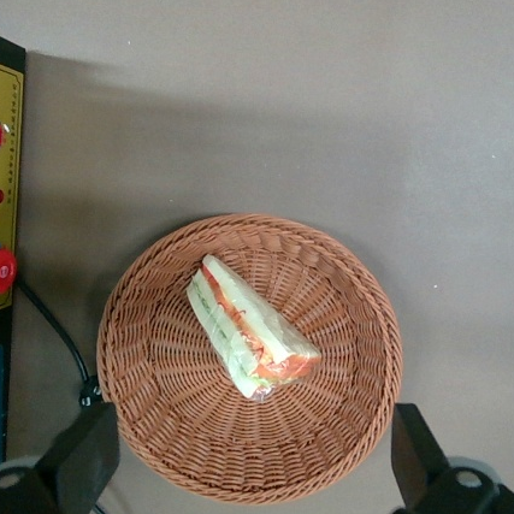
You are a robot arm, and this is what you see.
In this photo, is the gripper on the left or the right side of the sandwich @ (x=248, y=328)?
right
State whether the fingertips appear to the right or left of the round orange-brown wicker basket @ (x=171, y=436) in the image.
right
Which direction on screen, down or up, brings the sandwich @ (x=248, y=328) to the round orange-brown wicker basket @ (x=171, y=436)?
down
